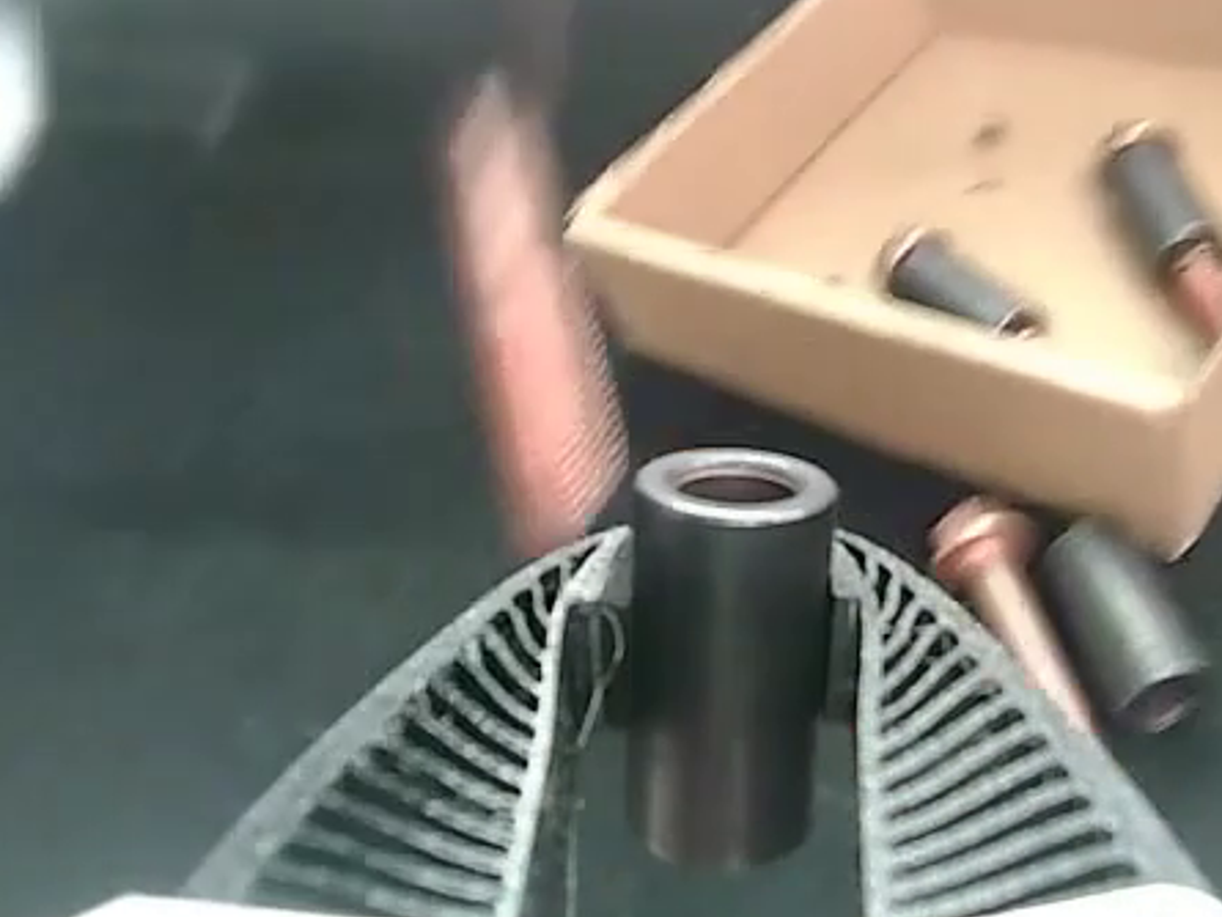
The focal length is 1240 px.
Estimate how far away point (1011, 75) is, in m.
0.348
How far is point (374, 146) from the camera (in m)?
0.451
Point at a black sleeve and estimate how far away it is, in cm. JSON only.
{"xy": [731, 685], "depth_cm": 11.5}
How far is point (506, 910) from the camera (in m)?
0.081
